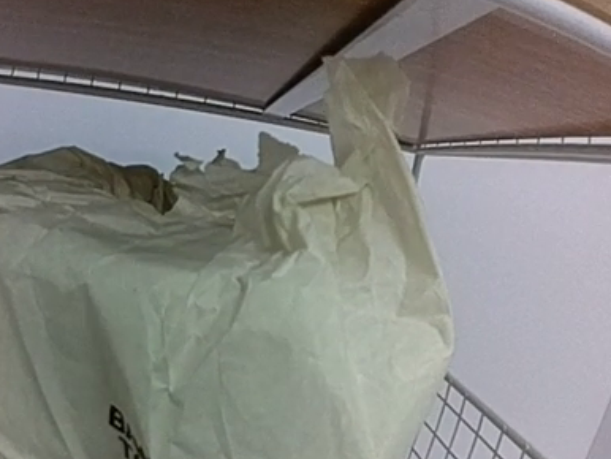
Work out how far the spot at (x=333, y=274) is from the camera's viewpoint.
Around 7.1cm
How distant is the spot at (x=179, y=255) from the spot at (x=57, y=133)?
Around 47.1cm
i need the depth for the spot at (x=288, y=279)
Around 6.7cm
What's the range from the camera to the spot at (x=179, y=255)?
Around 7.4cm
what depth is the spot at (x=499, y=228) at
Around 58.3cm
